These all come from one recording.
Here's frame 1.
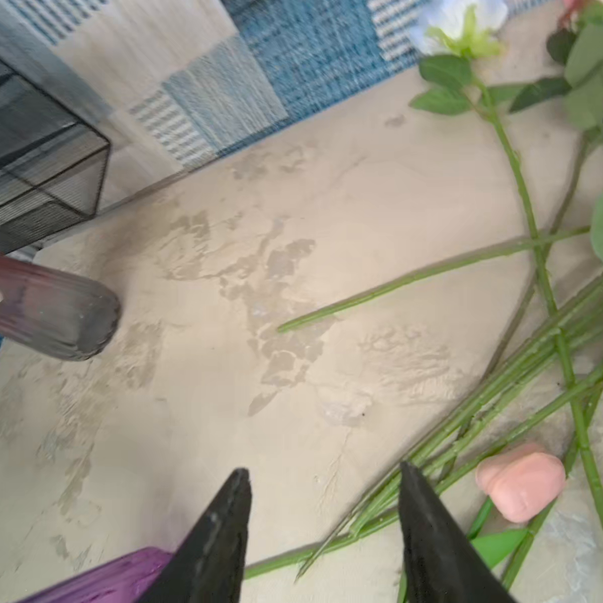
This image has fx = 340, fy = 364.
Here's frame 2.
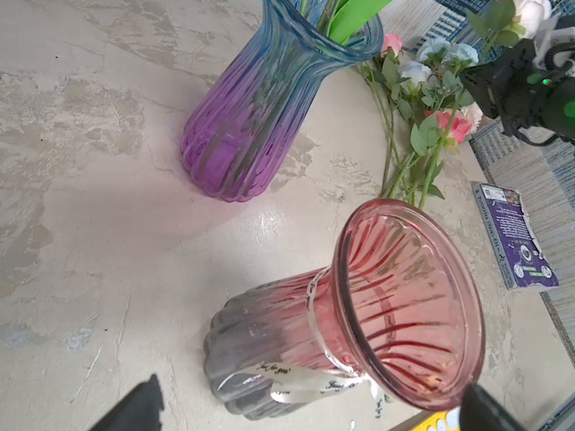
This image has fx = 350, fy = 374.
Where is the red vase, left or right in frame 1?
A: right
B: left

B: left

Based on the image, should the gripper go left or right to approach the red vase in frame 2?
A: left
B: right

B: right

